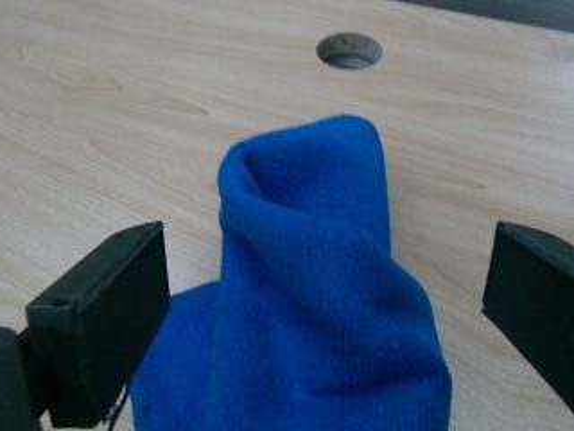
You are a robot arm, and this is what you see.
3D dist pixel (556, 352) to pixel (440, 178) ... 0.156 m.
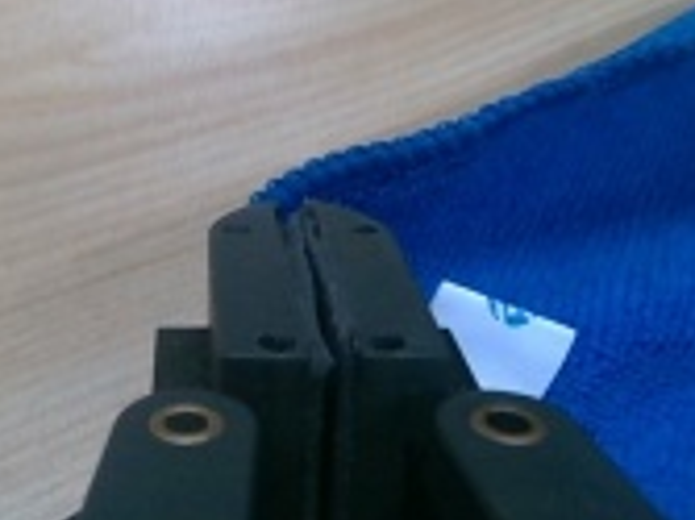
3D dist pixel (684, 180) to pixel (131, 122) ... 0.090 m.
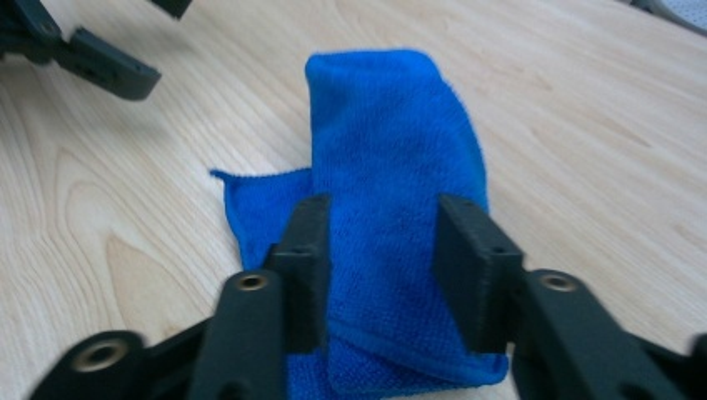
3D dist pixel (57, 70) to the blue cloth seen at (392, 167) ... 0.248 m.
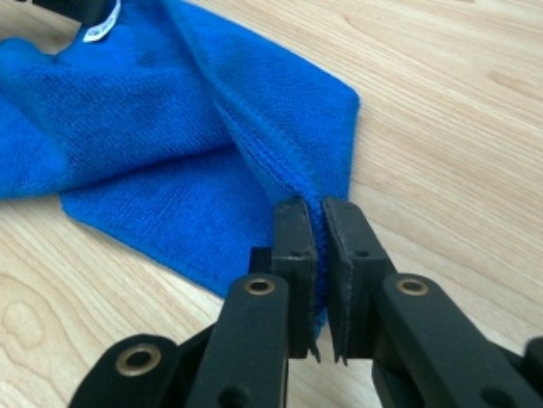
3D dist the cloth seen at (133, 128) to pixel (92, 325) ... 0.085 m.
